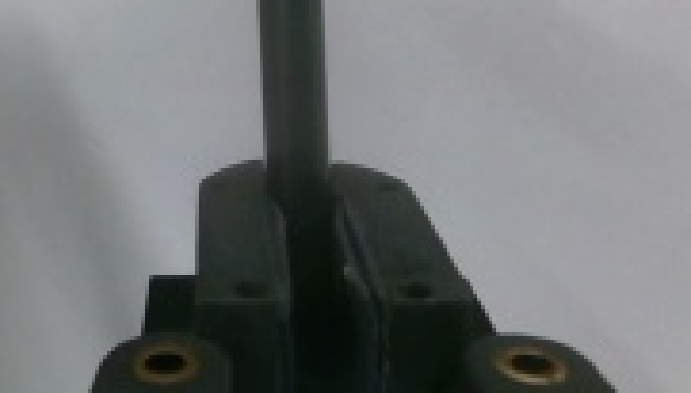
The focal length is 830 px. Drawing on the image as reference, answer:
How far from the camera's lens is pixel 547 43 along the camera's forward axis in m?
0.287

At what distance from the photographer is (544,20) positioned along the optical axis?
0.974 ft

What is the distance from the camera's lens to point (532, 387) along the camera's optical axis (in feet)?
0.229

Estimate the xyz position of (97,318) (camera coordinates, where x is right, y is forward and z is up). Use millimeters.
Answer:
(-67, 217, -33)

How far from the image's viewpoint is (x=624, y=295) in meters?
0.213

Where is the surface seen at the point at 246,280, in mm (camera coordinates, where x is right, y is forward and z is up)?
(-10, 80, -8)

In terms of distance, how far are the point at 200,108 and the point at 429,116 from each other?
0.249 ft

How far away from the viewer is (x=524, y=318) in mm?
210

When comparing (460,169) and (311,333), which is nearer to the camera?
(311,333)

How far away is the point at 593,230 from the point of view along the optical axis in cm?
22.8

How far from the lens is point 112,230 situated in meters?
0.239

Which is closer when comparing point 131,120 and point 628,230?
point 628,230

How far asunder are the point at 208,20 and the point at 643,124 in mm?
157

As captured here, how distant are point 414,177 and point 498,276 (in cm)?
4.3

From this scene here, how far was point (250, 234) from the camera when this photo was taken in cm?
9.0

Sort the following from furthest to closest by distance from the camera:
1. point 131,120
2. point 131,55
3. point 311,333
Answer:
point 131,55 > point 131,120 > point 311,333

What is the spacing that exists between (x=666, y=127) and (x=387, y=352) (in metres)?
0.201

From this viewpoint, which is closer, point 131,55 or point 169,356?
point 169,356

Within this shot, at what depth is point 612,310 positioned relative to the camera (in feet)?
0.689

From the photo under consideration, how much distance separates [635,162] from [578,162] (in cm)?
1.5

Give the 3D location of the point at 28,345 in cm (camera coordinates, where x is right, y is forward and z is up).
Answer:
(-8.4, 21.2, -4.0)

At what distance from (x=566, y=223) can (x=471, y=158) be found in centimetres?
3.5

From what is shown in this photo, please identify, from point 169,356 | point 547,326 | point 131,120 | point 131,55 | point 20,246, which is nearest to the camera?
point 169,356
